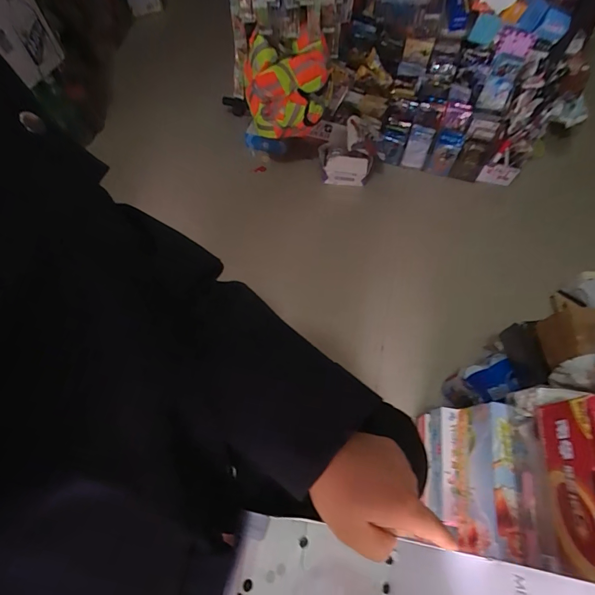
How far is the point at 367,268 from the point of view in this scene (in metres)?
1.58

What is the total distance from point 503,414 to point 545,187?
48.36 inches

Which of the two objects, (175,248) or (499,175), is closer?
(175,248)

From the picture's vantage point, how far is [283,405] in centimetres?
33.2

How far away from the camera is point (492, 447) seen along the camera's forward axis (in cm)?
52.3

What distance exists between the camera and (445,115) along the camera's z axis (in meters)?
1.05

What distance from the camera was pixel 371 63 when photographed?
3.238ft

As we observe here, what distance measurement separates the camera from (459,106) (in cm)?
103.3

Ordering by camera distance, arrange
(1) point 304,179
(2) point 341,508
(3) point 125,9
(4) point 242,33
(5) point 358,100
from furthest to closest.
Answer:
1. (3) point 125,9
2. (1) point 304,179
3. (5) point 358,100
4. (4) point 242,33
5. (2) point 341,508

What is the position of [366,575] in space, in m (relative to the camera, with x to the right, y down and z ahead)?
(0.076, 0.304, 0.393)

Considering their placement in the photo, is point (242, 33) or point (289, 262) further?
point (289, 262)

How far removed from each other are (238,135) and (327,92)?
1.701 feet

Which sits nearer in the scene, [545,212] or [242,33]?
[242,33]

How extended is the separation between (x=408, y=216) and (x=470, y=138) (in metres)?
0.39

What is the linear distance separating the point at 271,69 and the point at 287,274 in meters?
1.00

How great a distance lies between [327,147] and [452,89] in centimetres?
38.2

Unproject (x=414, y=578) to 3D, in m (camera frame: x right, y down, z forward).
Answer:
(0.121, 0.290, 0.371)

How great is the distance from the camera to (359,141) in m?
0.97

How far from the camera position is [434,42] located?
0.99m

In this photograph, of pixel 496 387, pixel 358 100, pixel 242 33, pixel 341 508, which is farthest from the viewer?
pixel 358 100

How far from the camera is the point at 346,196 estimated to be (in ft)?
3.76

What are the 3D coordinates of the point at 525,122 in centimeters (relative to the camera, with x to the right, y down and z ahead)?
(63.4, -48.7, 100.0)

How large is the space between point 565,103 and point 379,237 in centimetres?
71.5
